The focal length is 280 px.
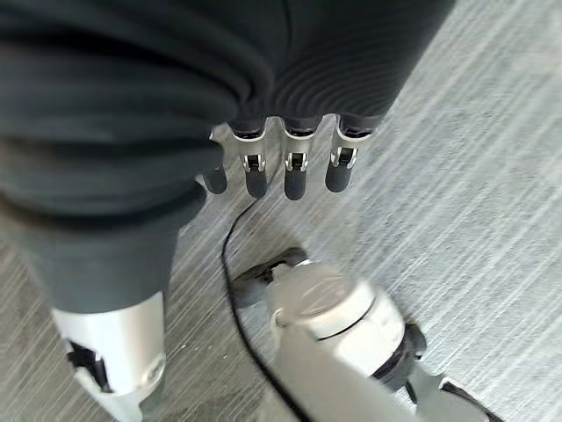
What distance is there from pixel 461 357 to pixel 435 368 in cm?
6.0

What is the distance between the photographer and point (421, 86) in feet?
1.690

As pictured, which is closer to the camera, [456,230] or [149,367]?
[149,367]

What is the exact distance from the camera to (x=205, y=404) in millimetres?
621

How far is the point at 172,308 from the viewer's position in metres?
0.592

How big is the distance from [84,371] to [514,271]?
0.742m

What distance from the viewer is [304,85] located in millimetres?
72

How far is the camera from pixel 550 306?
1.863 feet

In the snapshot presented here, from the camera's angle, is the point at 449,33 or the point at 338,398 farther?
the point at 449,33

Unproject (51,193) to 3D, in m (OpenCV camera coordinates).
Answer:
(-0.032, -0.005, 0.041)

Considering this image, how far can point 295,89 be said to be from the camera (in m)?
0.072

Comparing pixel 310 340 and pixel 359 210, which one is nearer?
pixel 310 340

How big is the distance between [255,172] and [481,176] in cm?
55.0

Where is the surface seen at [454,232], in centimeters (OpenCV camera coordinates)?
(37.7, 1.3, 55.6)

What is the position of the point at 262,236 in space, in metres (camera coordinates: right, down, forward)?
(-0.010, 0.023, 0.566)

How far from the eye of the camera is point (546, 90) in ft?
1.657

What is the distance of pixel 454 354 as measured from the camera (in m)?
0.592

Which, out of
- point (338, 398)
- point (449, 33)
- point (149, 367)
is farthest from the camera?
point (449, 33)

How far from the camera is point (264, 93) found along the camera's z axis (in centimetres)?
6.9

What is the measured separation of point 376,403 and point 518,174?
1.947ft

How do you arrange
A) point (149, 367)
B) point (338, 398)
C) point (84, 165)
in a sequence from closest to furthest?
point (84, 165) → point (149, 367) → point (338, 398)

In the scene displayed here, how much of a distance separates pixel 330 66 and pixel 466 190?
1.999 feet

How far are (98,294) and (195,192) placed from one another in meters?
0.028
